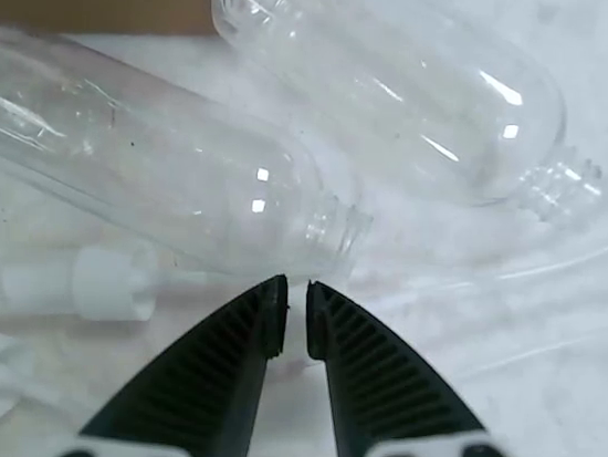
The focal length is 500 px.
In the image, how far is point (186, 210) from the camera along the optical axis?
0.532 feet

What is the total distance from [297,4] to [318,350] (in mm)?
118

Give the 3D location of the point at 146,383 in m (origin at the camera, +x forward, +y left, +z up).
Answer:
(0.096, 0.030, -0.030)

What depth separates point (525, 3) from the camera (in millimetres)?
170

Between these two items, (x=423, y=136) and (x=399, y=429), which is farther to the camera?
(x=423, y=136)

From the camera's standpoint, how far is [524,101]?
0.16 meters

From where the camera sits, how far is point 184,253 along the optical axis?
0.16 metres

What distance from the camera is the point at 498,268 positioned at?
0.15m

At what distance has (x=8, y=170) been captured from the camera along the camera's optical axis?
6.72 inches

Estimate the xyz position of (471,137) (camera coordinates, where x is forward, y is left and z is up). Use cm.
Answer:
(16.1, -5.4, 2.9)

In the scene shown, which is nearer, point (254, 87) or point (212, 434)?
point (212, 434)

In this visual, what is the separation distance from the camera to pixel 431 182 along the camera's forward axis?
0.16 m

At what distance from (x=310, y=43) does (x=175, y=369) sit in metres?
0.12

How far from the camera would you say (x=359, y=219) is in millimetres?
159

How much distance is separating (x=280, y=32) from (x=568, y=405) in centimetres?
14.8

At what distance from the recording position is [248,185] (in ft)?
0.53

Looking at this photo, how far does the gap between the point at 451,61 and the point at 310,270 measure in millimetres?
84

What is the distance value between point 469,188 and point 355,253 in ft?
0.14

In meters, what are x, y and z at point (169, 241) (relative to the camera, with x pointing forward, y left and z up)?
(0.162, 0.043, -0.004)

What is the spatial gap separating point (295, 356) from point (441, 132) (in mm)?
86
